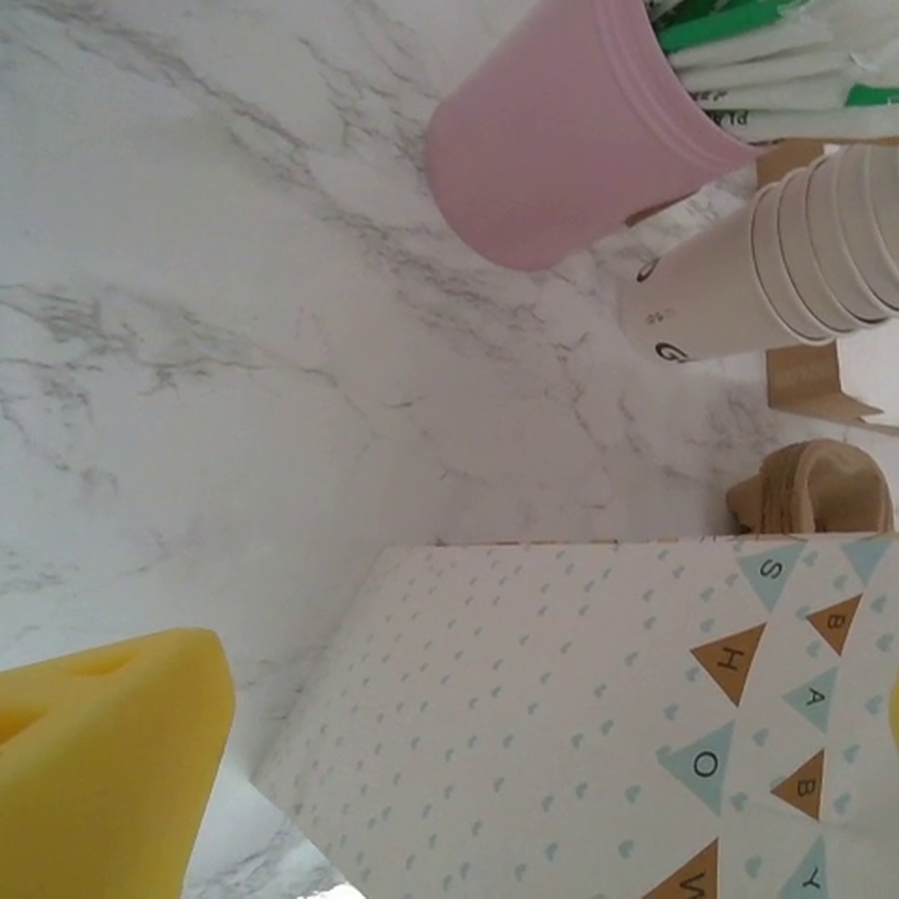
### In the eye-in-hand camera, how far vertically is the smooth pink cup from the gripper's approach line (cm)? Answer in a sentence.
In the tool frame, the up-or-down offset from the tool line to the smooth pink cup is 3.9 centimetres up.

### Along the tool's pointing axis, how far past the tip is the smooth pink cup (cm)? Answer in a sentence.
The approach-axis offset between the TCP and the smooth pink cup is 26.3 centimetres.

